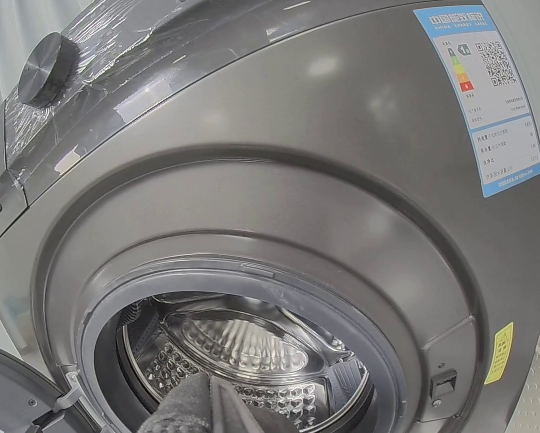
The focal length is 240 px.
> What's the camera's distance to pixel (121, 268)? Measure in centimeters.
16 cm
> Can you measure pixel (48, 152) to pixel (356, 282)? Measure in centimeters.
23 cm
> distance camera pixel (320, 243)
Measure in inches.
6 in
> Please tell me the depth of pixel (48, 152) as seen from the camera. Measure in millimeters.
131 mm
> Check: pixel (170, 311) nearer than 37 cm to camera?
no
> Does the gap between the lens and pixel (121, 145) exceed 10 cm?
yes
